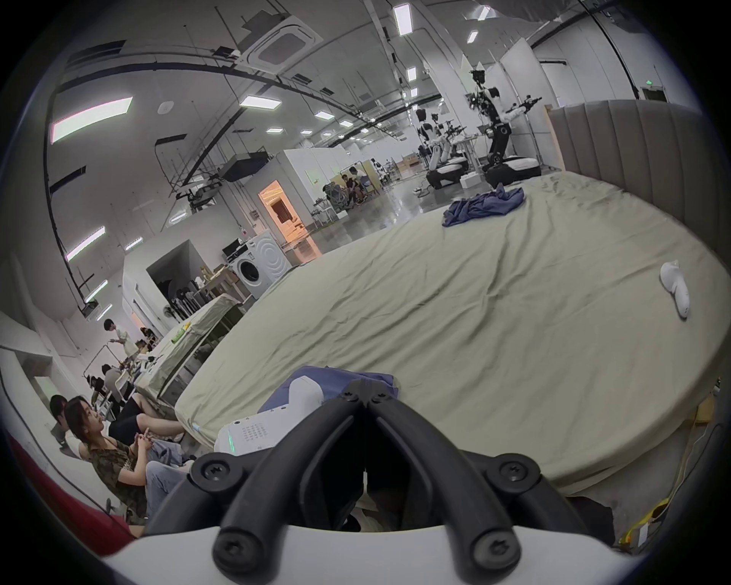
The point at (233, 151) — depth? Measure in m. Just the number.
=> 5.75
Depth to the point at (489, 288), please. Measure in m. Just the number.
=> 0.40
Judge whether the point at (256, 249) lies more than 1 metre away from the camera. Return a boolean.
=> true
In three-dimensional space, how far apart are the point at (233, 151) and the point at (489, 288)? Measure in m. Just the number.
=> 8.93
Please report the distance between the lens and the point at (501, 440). Measure in m. Just the number.
=> 0.18
